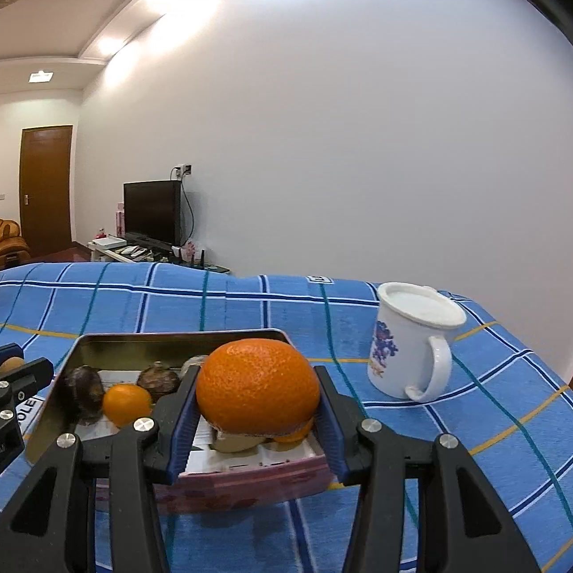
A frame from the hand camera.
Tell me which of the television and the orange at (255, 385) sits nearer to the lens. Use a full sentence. Between the television and the orange at (255, 385), the one closer to the camera is the orange.
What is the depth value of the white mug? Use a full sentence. Looking through the camera, the white mug is about 0.204 meters away.
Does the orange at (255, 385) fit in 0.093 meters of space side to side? Yep.
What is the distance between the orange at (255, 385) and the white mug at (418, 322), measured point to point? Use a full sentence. Between the orange at (255, 385) and the white mug at (418, 322), the distance is 0.184 meters.
